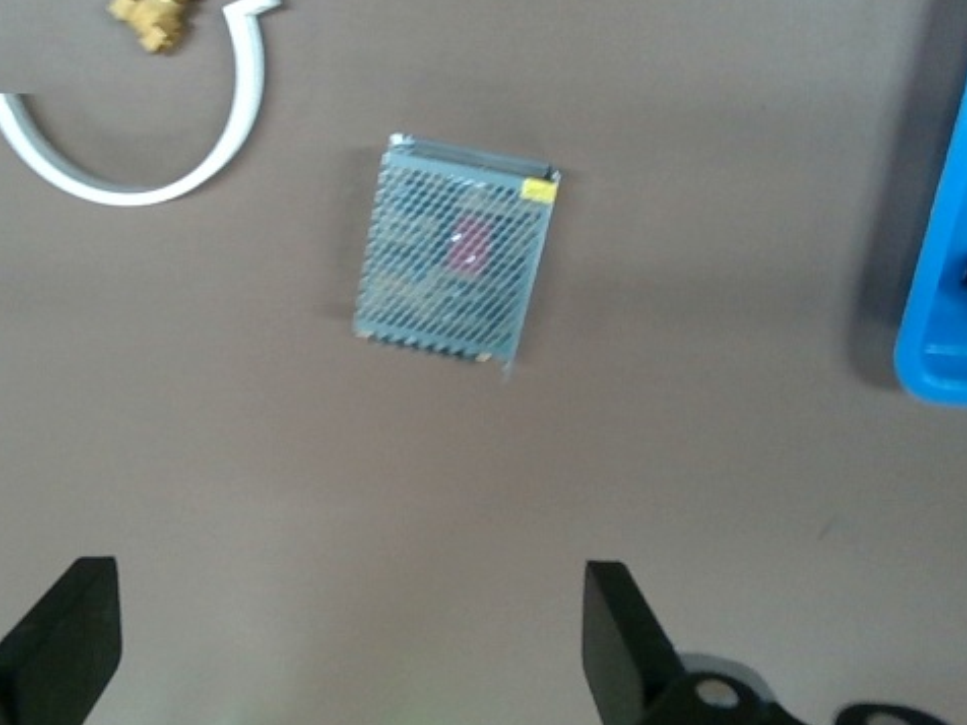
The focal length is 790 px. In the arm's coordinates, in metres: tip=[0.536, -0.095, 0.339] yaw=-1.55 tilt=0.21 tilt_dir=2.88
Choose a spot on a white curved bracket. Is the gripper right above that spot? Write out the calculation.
White curved bracket: at (242, 13)
Where the gripper would land: (413, 257)
Offset right in the picture ≈ -0.092 m
Offset up in the picture ≈ 0.140 m
Picture right, in the arm's axes = (cos(yaw), sin(yaw)) = (cos(-1.55), sin(-1.55)) = (0.021, -1.000)
Picture up, in the arm's axes = (-sin(yaw), cos(yaw)) = (1.000, 0.021)
Move = offset right * picture right + offset up * picture up = -0.092 * (0.021, -1.000) + 0.140 * (1.000, 0.021) = (0.138, 0.095) m
New position = tip + move = (0.536, -0.095) + (0.138, 0.095) = (0.674, 0.000) m
Distance to move = sqrt(0.138^2 + 0.095^2) = 0.168 m
Lined up (within 0.02 m)? 0.168 >= 0.02, so no
